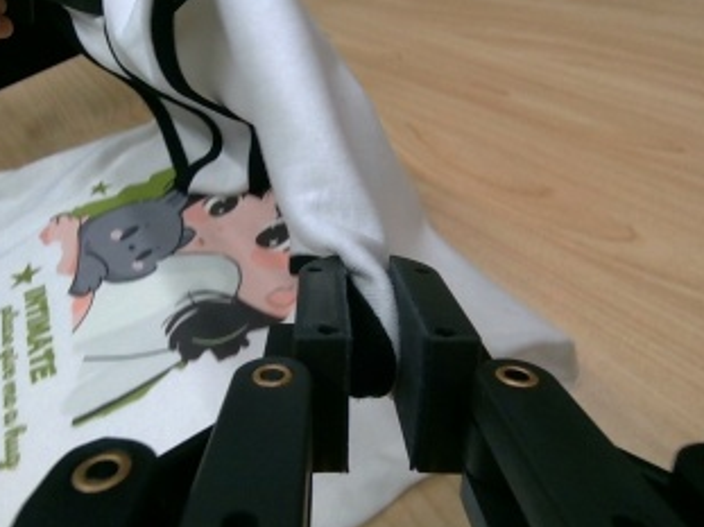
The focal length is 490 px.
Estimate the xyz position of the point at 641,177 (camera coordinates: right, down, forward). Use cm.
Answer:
(13.1, -3.9, 23.1)

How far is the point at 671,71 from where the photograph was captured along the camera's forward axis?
287 mm

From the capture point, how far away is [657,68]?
29.1cm

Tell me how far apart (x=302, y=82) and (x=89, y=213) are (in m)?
0.21

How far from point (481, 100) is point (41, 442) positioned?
28.3cm

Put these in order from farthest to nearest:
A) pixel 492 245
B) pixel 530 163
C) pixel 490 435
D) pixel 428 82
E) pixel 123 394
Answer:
pixel 428 82 → pixel 530 163 → pixel 492 245 → pixel 123 394 → pixel 490 435

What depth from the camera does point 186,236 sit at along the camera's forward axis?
0.821 ft

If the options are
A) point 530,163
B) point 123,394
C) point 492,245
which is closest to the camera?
point 123,394

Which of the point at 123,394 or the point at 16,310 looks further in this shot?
the point at 16,310

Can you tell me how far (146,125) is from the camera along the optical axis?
1.117 ft

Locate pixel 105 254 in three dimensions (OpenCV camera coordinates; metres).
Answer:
(-0.131, -0.005, 0.252)

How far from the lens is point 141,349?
0.20 meters

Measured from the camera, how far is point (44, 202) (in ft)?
0.98

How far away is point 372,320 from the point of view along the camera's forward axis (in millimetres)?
93

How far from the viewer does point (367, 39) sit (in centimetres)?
39.0

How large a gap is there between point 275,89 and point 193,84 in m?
0.07

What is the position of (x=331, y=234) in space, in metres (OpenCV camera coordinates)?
(-0.005, -0.006, 0.104)

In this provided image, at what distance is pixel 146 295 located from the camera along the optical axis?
22.4 cm

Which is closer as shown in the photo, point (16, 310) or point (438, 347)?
point (438, 347)

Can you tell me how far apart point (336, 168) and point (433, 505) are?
0.10 m

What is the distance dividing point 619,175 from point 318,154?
0.17 meters

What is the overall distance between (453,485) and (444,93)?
0.783 feet

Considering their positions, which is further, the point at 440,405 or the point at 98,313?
the point at 98,313
